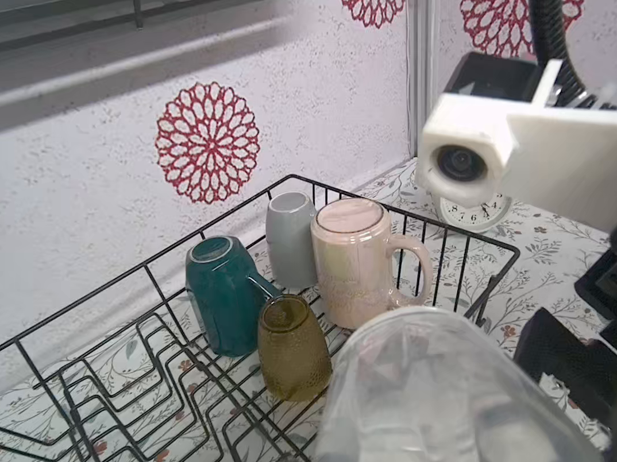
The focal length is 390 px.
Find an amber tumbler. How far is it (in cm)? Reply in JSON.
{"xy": [294, 353], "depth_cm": 35.7}
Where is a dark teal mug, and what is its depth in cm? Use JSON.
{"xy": [228, 288], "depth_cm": 39.2}
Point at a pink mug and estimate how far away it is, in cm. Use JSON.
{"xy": [355, 243], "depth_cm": 37.4}
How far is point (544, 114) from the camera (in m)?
0.119
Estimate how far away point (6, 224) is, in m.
0.449
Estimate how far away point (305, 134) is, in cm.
67.0
